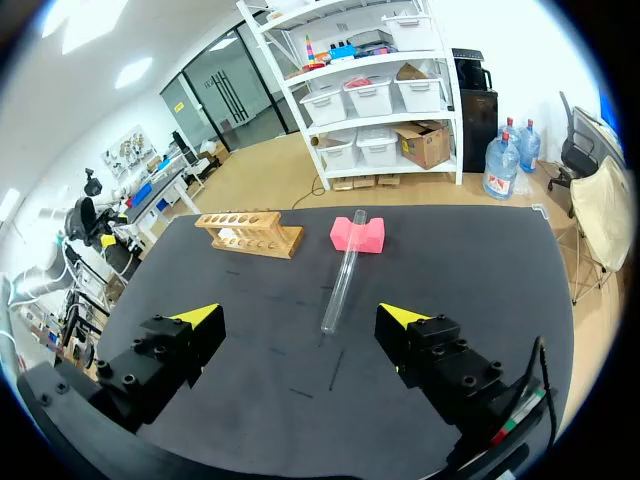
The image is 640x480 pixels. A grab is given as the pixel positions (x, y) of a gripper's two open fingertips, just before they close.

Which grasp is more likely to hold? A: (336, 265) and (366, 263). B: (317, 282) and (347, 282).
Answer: A

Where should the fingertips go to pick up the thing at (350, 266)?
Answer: [[335, 274], [360, 273]]

